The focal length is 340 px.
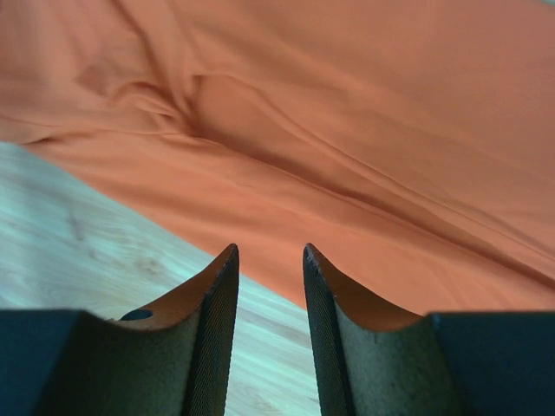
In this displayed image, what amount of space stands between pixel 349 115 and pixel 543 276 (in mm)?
139

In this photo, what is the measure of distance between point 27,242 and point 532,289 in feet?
1.509

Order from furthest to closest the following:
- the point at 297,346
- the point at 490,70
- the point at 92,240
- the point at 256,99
the point at 92,240 → the point at 297,346 → the point at 256,99 → the point at 490,70

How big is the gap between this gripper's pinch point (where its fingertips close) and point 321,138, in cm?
8.3

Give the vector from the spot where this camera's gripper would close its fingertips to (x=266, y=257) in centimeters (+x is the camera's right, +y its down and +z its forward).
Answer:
(-0.4, 1.7, 9.8)

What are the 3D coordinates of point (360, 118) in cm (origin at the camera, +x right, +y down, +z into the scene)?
(4.8, -4.9, 18.5)

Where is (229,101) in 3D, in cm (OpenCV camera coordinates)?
(-2.7, -6.5, 20.8)

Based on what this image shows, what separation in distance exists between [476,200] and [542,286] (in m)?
0.063

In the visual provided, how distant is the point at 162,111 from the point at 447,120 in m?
0.166

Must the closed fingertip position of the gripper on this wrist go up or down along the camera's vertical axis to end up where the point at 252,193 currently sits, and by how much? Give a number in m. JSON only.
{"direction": "up", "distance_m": 0.028}

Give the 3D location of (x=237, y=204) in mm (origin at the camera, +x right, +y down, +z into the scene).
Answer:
(-26, -1, 238)

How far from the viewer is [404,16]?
16.1cm

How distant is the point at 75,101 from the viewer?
0.245 metres

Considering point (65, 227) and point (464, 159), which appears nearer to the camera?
point (464, 159)

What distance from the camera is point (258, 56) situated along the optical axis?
190 mm

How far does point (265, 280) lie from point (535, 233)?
17.1 cm

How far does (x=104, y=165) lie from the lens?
26.0cm

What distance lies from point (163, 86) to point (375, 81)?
0.129 m

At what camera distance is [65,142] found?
26.1cm

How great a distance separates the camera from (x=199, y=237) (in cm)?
26.1

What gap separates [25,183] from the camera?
32.9cm

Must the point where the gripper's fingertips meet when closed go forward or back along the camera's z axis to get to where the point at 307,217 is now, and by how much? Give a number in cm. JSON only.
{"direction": "forward", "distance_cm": 7.3}

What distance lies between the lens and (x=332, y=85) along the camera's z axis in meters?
0.183

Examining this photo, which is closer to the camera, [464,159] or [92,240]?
[464,159]

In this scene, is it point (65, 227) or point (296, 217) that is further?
point (65, 227)

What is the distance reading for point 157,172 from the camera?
0.821 ft

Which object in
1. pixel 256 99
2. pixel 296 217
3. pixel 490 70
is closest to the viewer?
pixel 490 70
